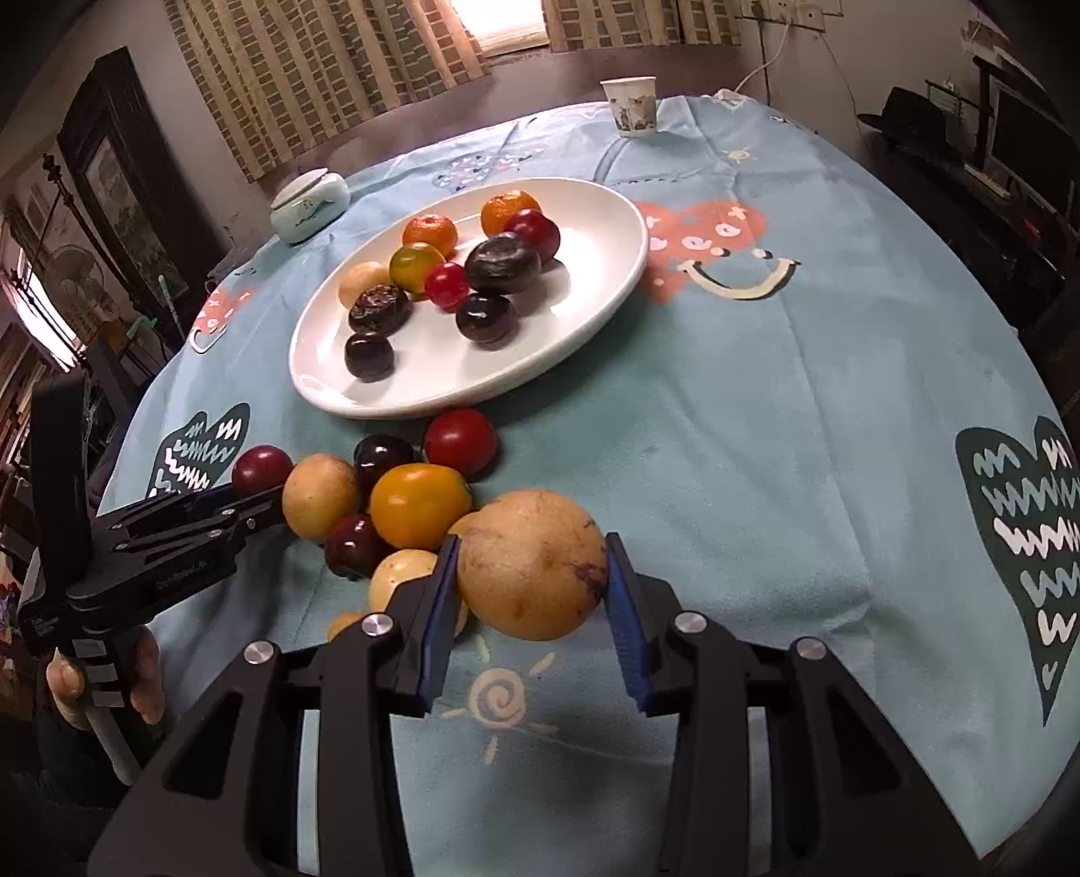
the tan fruit at pixel [530, 558]_width - 4 cm
depth to the tan fruit at pixel [530, 558] - 9 cm
the paper cup at pixel [632, 96] → the white oval plate at pixel [440, 370] length - 44 cm
